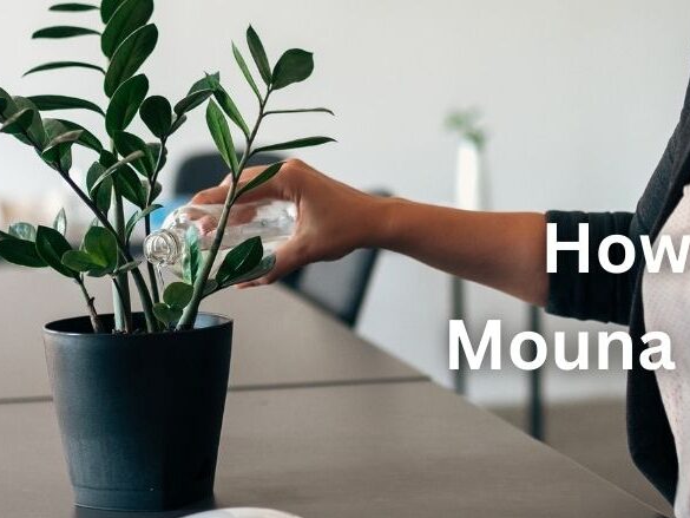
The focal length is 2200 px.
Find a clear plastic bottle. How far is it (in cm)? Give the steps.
Location: (207, 224)
Opposite edges: (143, 247), (295, 214)
Size in the image = √((295 - 143)² + (247 - 214)²) = 156 px
Real size ≈ 11.8 cm
Distance = focal length × real size / size in the image = 2200 × 11.8 / 156 = 166.4 cm
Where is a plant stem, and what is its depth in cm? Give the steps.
Location: (222, 220)
Opposite edges: (183, 328), (268, 89)
Size in the image = √((268 - 183)² + (328 - 89)²) = 254 px
Real size ≈ 17.3 cm
Distance = focal length × real size / size in the image = 2200 × 17.3 / 254 = 149.8 cm
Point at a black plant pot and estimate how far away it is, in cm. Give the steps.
Location: (139, 411)
Opposite edges: (133, 317), (150, 510)
Size in the image = √((150 - 133)² + (510 - 317)²) = 194 px
Real size ≈ 12.9 cm
Distance = focal length × real size / size in the image = 2200 × 12.9 / 194 = 146.3 cm
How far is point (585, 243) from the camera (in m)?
1.808
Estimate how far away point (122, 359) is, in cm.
144.7
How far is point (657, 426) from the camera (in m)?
1.644
